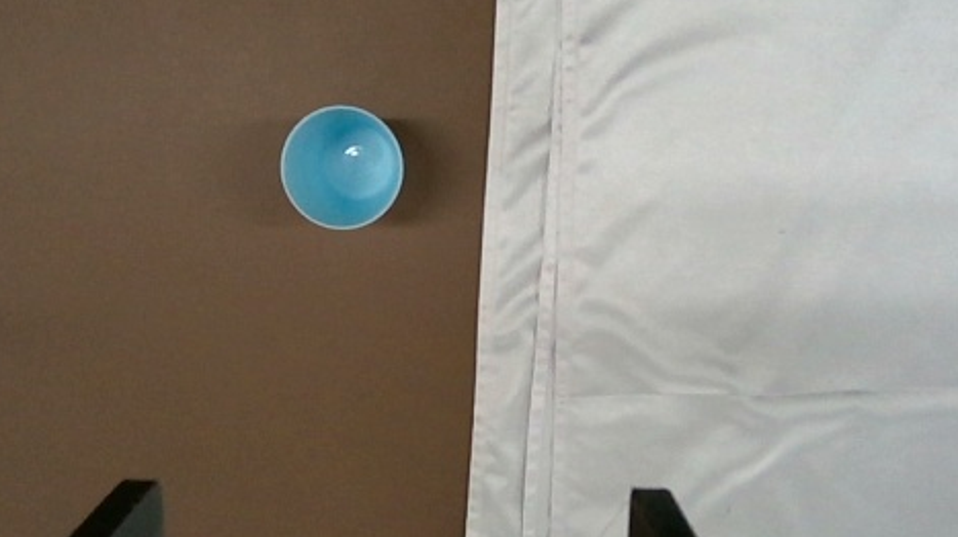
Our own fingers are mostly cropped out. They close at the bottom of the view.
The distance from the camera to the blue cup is 58 centimetres.
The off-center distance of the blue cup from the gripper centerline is 7 centimetres left.
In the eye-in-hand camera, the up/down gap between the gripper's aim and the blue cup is 7 centimetres up.
